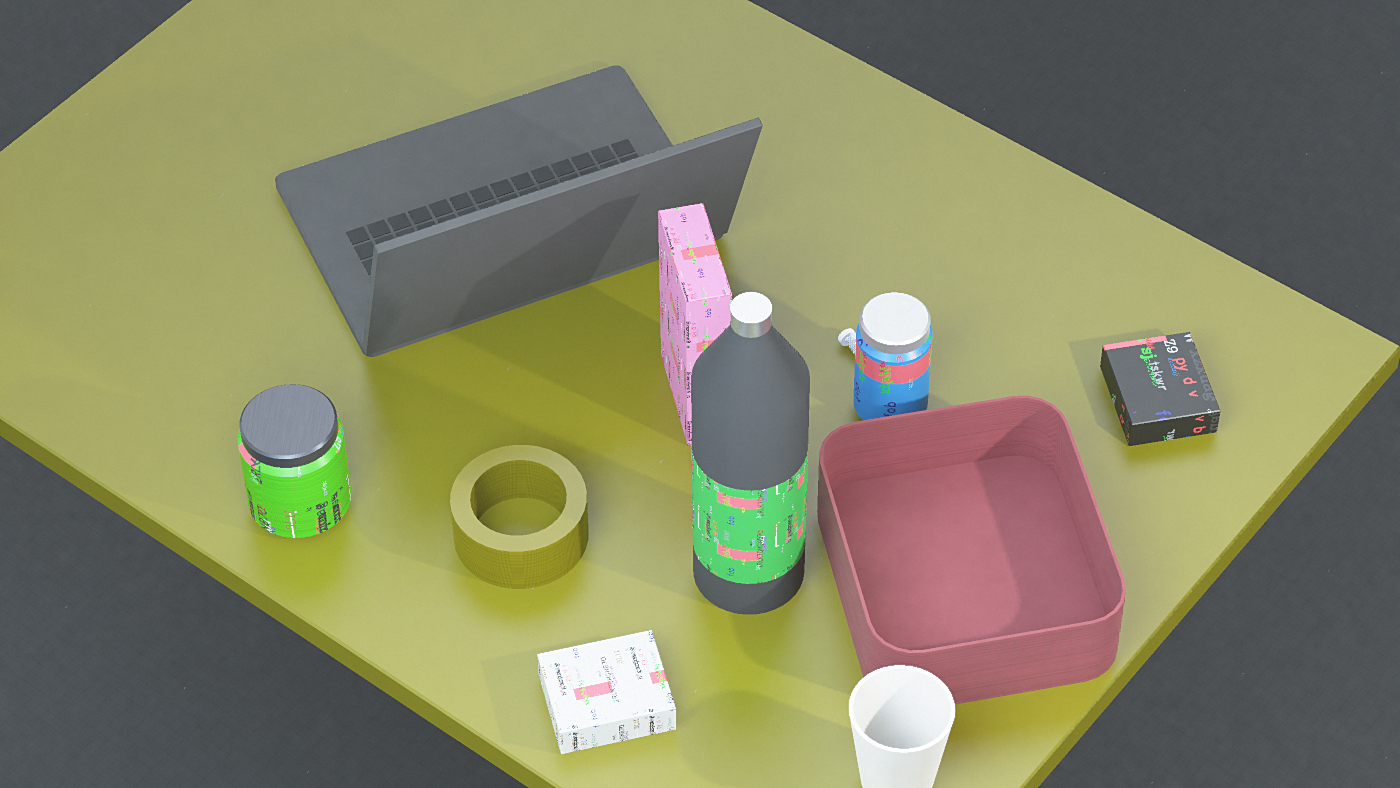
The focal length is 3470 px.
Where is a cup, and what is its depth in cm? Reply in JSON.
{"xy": [900, 726], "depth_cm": 260.8}
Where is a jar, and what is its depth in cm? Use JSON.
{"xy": [892, 356], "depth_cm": 276.1}
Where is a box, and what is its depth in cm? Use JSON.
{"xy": [606, 692], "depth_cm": 263.0}
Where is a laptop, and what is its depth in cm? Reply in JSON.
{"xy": [512, 233], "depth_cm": 276.8}
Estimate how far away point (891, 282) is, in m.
2.938
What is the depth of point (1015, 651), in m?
2.619
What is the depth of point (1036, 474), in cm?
279.9
